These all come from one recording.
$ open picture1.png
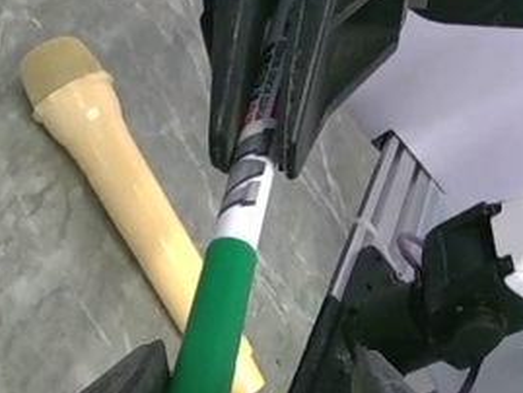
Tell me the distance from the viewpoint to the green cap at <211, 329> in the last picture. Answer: 14.3 cm
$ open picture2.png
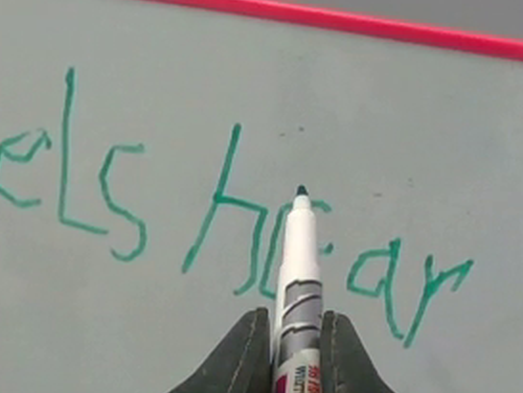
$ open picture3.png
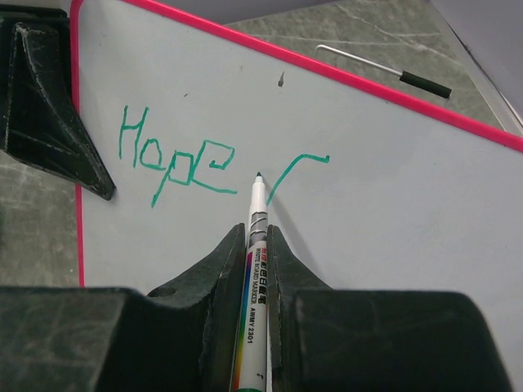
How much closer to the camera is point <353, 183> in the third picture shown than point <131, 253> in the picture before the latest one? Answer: 10.5 cm
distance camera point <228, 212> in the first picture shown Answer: 16.3 cm
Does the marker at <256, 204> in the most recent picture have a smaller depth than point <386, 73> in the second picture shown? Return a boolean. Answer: true
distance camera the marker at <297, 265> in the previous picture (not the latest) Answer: 16.4 cm
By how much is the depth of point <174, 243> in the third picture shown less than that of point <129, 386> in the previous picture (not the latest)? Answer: 4.5 cm
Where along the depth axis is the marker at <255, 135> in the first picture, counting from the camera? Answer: 17.4 cm
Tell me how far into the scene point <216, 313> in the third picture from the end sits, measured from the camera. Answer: 14.5 cm
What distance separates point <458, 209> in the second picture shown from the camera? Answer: 24.7 cm
